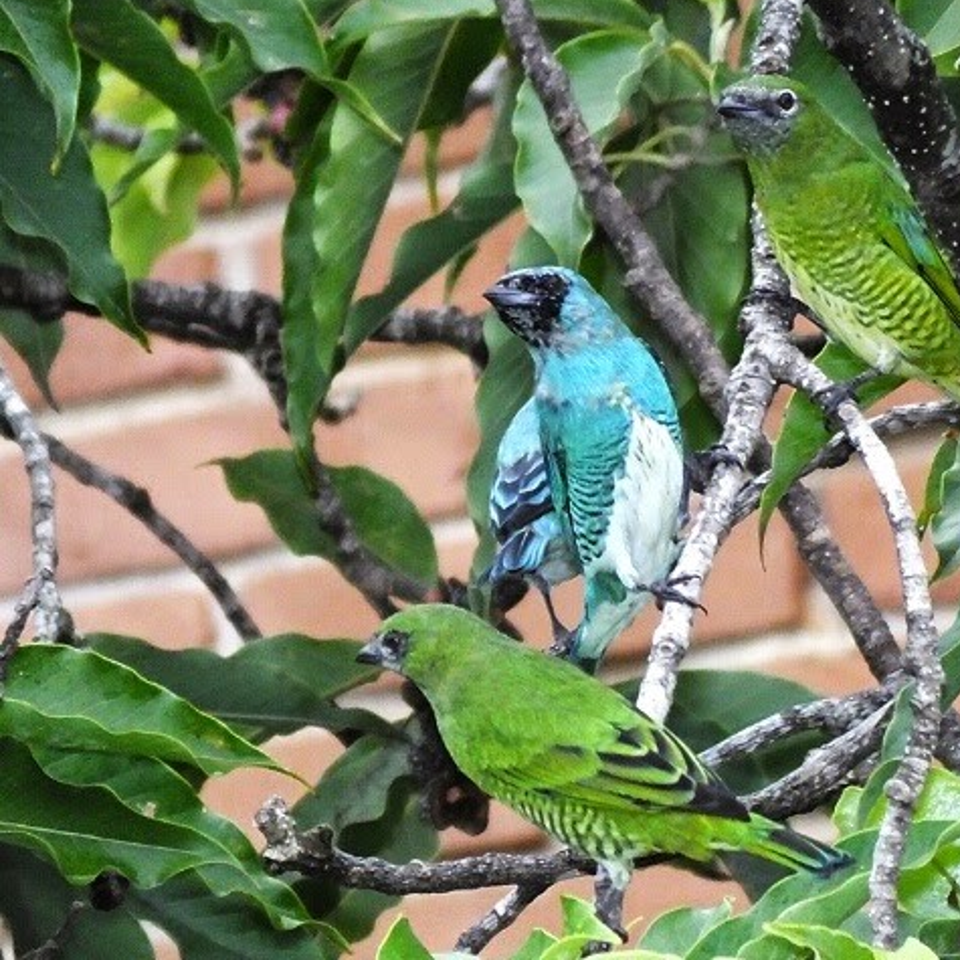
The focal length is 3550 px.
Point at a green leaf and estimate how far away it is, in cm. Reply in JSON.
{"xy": [348, 207], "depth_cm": 111.1}
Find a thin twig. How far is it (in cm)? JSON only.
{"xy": [914, 643], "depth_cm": 84.0}
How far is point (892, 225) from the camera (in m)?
1.158
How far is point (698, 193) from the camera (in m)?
1.154
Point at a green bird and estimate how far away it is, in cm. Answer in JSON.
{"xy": [577, 754], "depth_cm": 99.6}
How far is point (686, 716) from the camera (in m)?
1.133
